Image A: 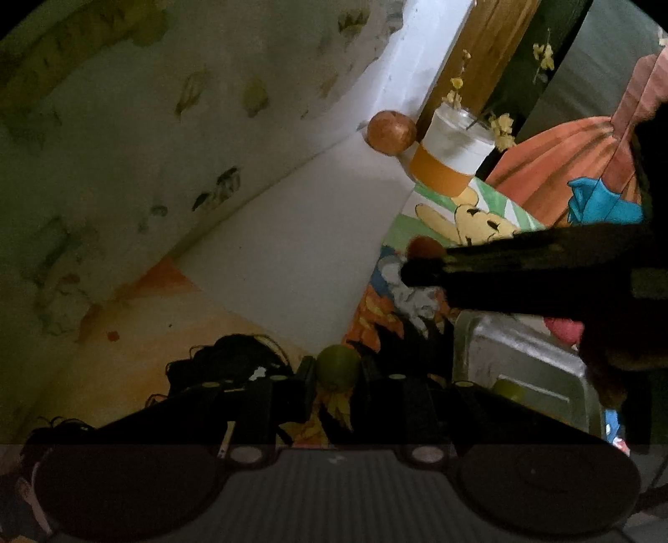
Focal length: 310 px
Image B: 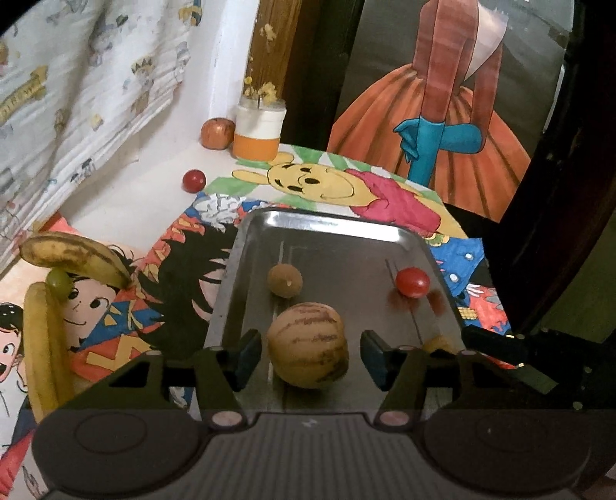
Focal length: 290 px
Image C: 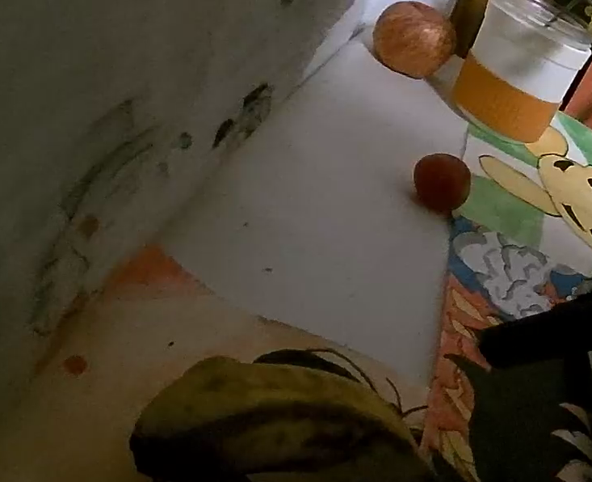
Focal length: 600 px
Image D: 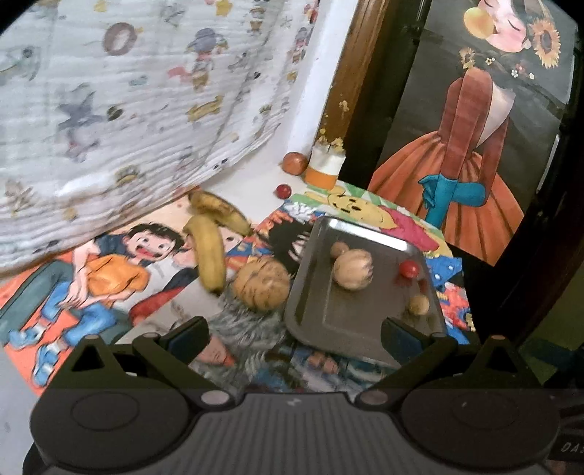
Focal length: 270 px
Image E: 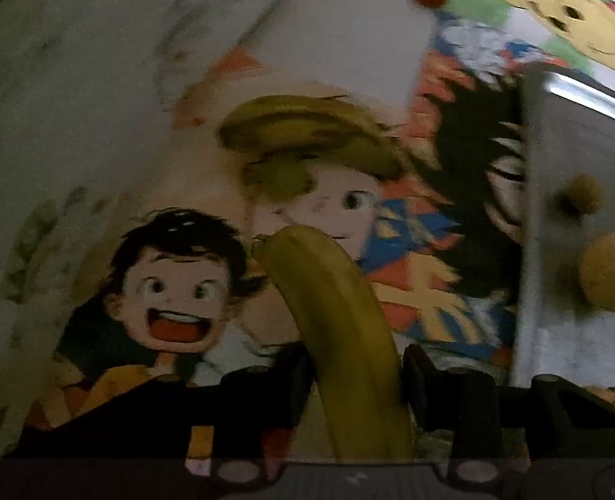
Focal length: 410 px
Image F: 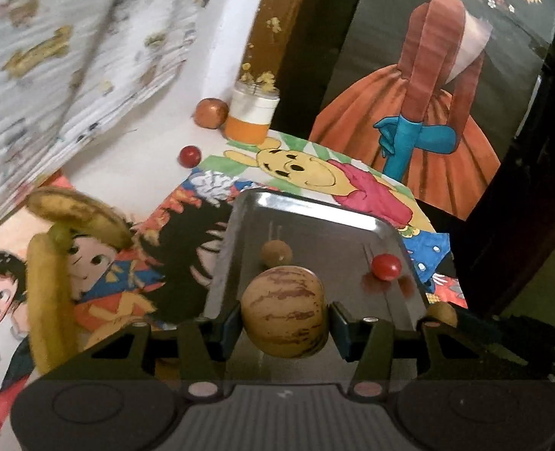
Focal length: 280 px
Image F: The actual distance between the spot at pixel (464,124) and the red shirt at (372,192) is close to 49.3 cm.
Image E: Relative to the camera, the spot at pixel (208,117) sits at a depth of 23.5 cm.
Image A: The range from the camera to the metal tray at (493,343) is 23.9 cm.
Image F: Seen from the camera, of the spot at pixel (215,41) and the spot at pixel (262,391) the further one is the spot at pixel (215,41).
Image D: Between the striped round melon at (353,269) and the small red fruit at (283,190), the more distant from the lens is the small red fruit.
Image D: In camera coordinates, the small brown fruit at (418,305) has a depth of 32.4 cm.
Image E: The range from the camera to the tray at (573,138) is 25.2 cm.
